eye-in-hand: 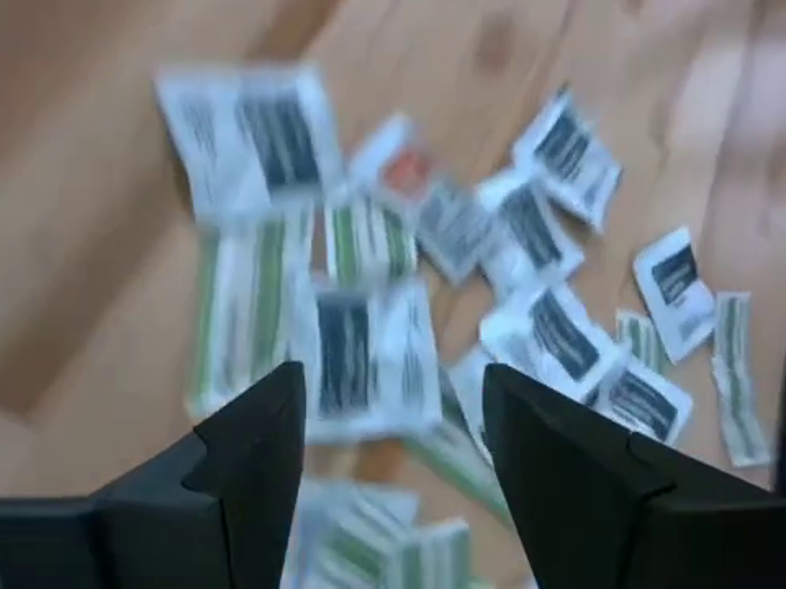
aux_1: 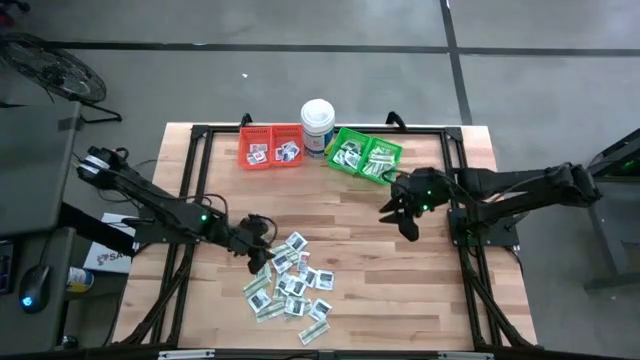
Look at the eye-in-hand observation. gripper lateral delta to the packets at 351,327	Left by 0.01 meters
